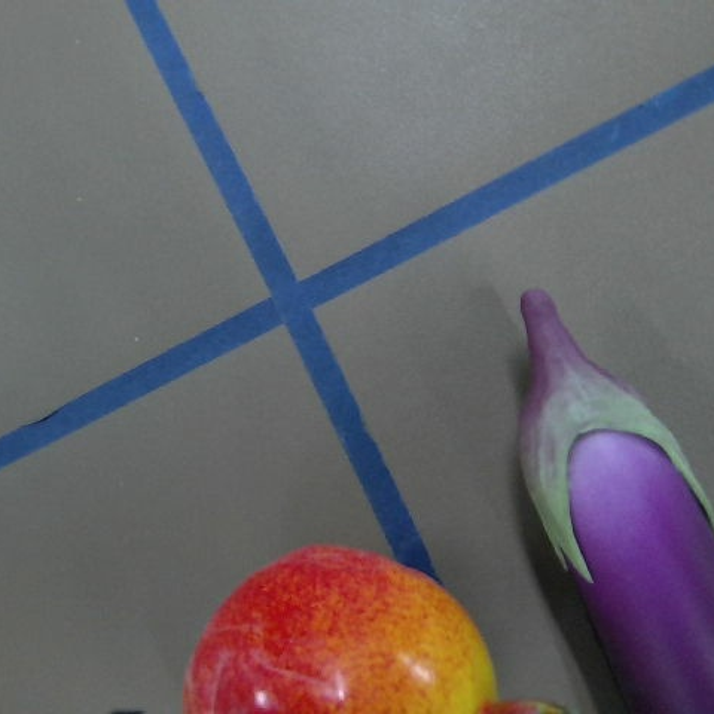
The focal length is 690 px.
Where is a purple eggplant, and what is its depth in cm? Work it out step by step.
Position in the image: (624, 506)
Edges: (553, 543), (694, 476)
Size in the image = √((694 - 553)² + (543 - 476)²) = 156 px
Actual size ≈ 3.9 cm
Distance from the camera = focal length × actual size / size in the image = 690 × 3.9 / 156 = 17.2 cm
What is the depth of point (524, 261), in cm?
20.9
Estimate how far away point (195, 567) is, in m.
0.223
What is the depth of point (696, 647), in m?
0.162
